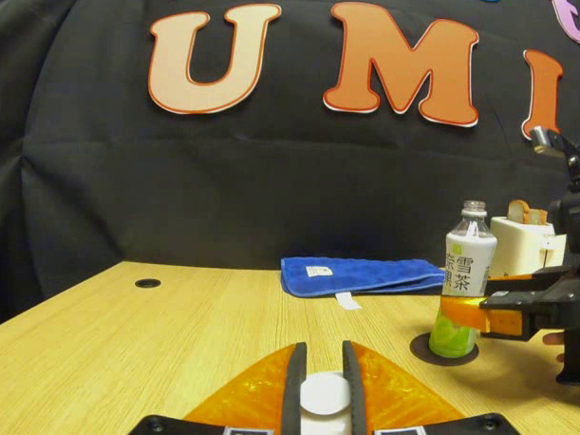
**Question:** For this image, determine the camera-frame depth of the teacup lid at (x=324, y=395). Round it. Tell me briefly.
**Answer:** Close to 10 centimeters.

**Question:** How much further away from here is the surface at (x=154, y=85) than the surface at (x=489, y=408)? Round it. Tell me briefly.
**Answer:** 39 centimeters farther.

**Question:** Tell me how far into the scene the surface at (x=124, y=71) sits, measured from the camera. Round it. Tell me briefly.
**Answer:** The depth is 57 centimeters.

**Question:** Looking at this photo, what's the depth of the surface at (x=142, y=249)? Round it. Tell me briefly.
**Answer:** Estimated at 68 centimeters.

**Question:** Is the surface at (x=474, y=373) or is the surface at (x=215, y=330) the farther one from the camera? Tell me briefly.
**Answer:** The more distant is the surface at (x=215, y=330).

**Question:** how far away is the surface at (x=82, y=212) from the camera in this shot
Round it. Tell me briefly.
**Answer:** The camera is 63 centimeters from the surface at (x=82, y=212).

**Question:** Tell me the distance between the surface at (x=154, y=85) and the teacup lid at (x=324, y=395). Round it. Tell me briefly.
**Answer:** approx 72 centimeters

